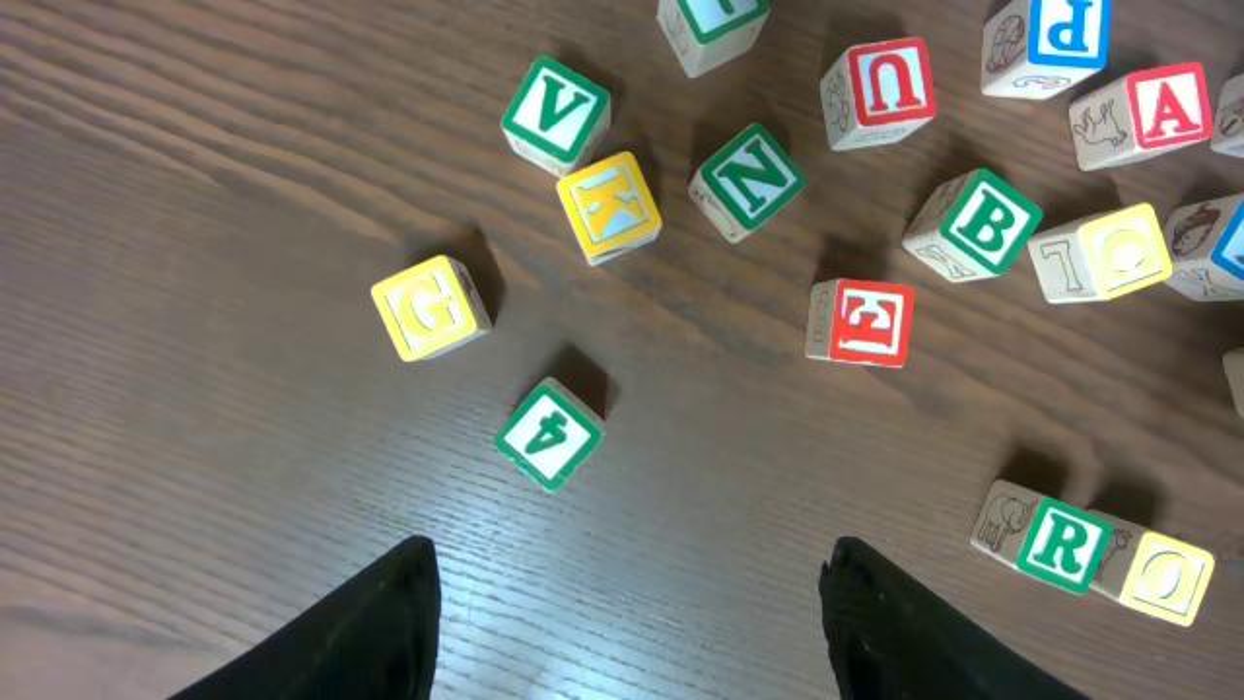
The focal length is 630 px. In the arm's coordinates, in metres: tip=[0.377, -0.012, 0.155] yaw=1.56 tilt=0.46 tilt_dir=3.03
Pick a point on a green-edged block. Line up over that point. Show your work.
Green-edged block: pixel (551, 436)
Spot straight below the gripper: (605, 445)
Error right in the picture: about -0.019 m
Error up in the picture: about 0.003 m
Picture right, in the arm's axes = (cos(yaw), sin(yaw)) = (cos(1.56), sin(1.56)) = (0.011, 1.000)
Picture up, in the arm's axes = (-sin(yaw), cos(yaw)) = (-1.000, 0.011)
Move = error right * picture right + error up * picture up = -0.019 * (0.011, 1.000) + 0.003 * (-1.000, 0.011) = (-0.003, -0.019) m
New position = tip + move = (0.377, -0.012) + (-0.003, -0.019) = (0.374, -0.031) m
Length of the move = sqrt((-0.003)^2 + (-0.019)^2) = 0.019 m
Lined up before the move (within 0.02 m)? 0.019 < 0.02, so yes
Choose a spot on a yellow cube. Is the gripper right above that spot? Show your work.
Yellow cube: pixel (607, 197)
Spot straight below the gripper: (605, 445)
Error right in the picture: about 0.000 m
Error up in the picture: about 0.089 m
Picture right, in the arm's axes = (cos(yaw), sin(yaw)) = (cos(1.56), sin(1.56)) = (0.011, 1.000)
Picture up, in the arm's axes = (-sin(yaw), cos(yaw)) = (-1.000, 0.011)
Move = error right * picture right + error up * picture up = 0.000 * (0.011, 1.000) + 0.089 * (-1.000, 0.011) = (-0.089, 0.001) m
New position = tip + move = (0.377, -0.012) + (-0.089, 0.001) = (0.288, -0.011) m
Length of the move = sqrt((-0.089)^2 + 0.001^2) = 0.089 m
Lined up (within 0.02 m)? 0.089 >= 0.02, so no
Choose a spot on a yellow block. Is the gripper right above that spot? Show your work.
Yellow block: pixel (1120, 240)
Spot straight below the gripper: (605, 445)
Error right in the picture: about 0.191 m
Error up in the picture: about 0.077 m
Picture right, in the arm's axes = (cos(yaw), sin(yaw)) = (cos(1.56), sin(1.56)) = (0.011, 1.000)
Picture up, in the arm's axes = (-sin(yaw), cos(yaw)) = (-1.000, 0.011)
Move = error right * picture right + error up * picture up = 0.191 * (0.011, 1.000) + 0.077 * (-1.000, 0.011) = (-0.075, 0.192) m
New position = tip + move = (0.377, -0.012) + (-0.075, 0.192) = (0.302, 0.180) m
Length of the move = sqrt((-0.075)^2 + 0.192^2) = 0.206 m
Lined up (within 0.02 m)? 0.206 >= 0.02, so no
